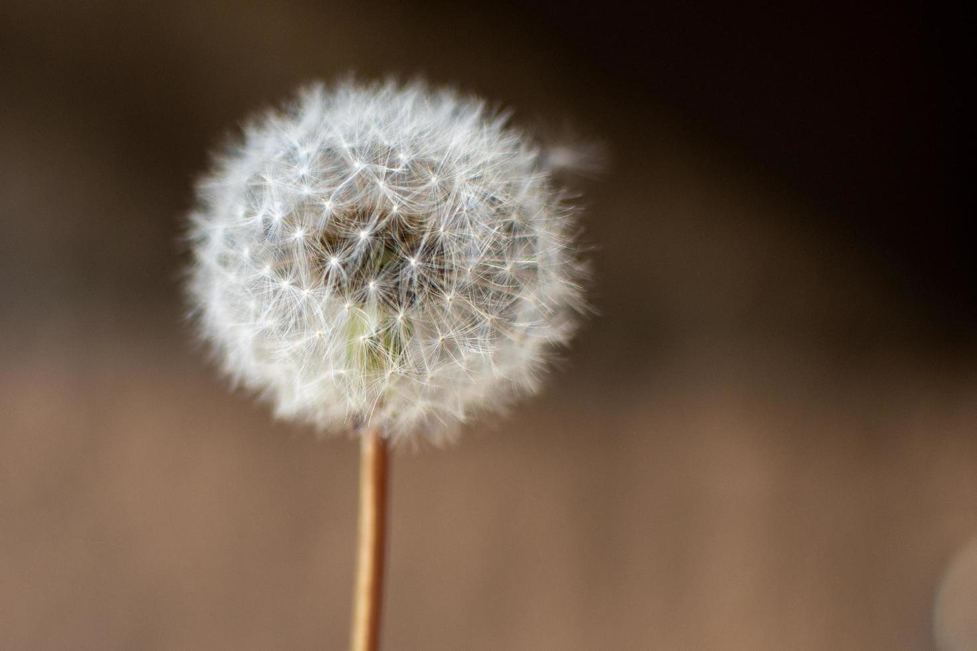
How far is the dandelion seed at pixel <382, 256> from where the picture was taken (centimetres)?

About 8.2 cm from the camera.

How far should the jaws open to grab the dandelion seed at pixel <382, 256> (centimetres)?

I'd say 4.4 cm.

